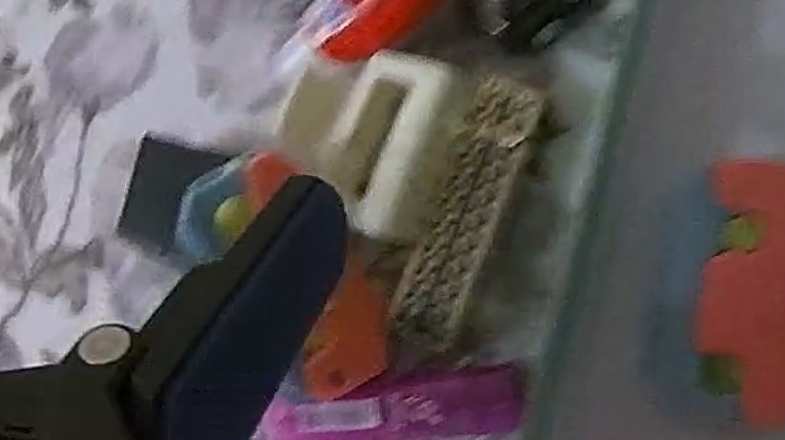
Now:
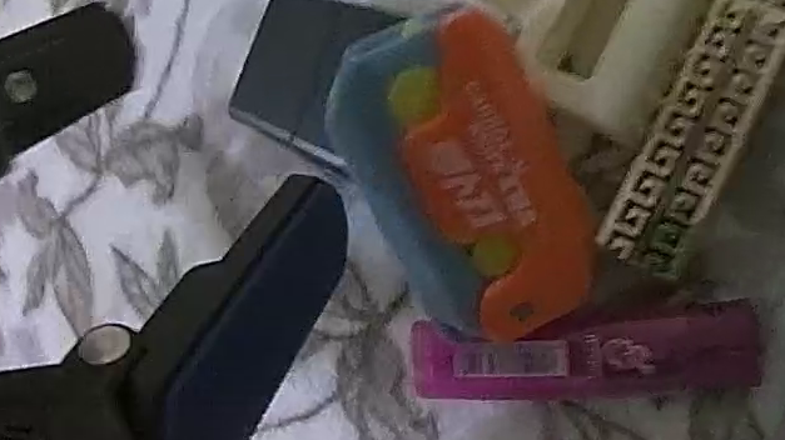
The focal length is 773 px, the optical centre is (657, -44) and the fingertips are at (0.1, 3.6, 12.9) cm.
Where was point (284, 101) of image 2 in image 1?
[155, 225]
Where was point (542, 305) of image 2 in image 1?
[352, 371]
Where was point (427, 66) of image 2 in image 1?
[239, 196]
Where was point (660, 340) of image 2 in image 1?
[445, 397]
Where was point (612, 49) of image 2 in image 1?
[378, 175]
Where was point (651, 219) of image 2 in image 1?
[426, 303]
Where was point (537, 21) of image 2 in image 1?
[329, 156]
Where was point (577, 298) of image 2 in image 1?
[378, 365]
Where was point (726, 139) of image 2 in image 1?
[477, 238]
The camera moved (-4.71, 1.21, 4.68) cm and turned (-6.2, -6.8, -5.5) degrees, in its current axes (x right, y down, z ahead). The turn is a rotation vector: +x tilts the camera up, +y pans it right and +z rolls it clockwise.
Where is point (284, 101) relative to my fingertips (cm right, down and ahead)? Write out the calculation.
In image 1: (155, 225)
Lens distortion: too large to triangulate
Depth ≈ 16.8 cm
Right of the camera ≈ -9.0 cm
Down from the camera ≈ 3.5 cm
From the fingertips = (right, down, depth) − fingertips = (-9.0, 3.5, 16.8) − (0.1, 3.6, 12.9) = (-9.1, -0.1, 3.9) cm
Between the fingers? no
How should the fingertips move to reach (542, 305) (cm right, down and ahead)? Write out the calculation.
In image 1: (352, 371)
Lens distortion: too large to triangulate
Depth ≈ 15.1 cm
Right of the camera ≈ -2.4 cm
Down from the camera ≈ 7.4 cm
From the fingertips = (right, down, depth) − fingertips = (-2.4, 7.4, 15.1) − (0.1, 3.6, 12.9) = (-2.5, 3.8, 2.2) cm
Between the fingers? no
